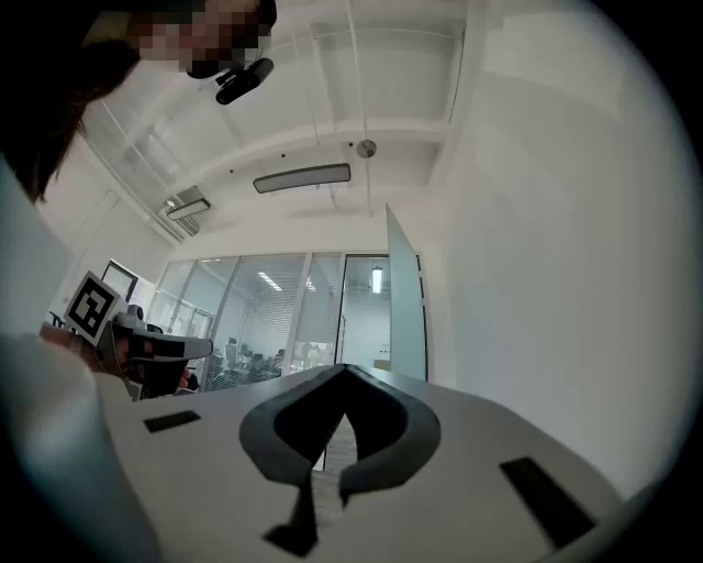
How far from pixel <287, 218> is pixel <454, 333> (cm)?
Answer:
About 277.3 cm, straight-line.
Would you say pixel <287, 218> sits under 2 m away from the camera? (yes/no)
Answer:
No
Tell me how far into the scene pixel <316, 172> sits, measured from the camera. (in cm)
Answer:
156.4 cm or so.
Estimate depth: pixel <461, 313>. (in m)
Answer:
1.366 m, roughly.
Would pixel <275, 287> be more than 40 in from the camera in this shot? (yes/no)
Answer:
Yes
